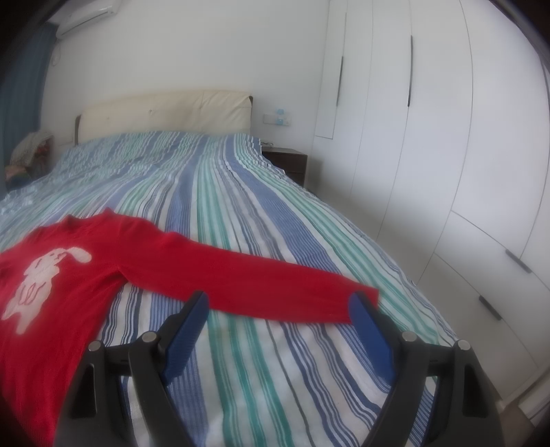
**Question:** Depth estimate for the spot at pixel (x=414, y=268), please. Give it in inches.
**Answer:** Around 36.1 in.

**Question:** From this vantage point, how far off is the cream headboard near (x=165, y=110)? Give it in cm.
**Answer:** I'd estimate 128.9 cm.

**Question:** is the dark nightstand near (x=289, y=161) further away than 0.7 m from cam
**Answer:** yep

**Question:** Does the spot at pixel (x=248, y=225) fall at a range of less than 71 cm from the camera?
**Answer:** yep

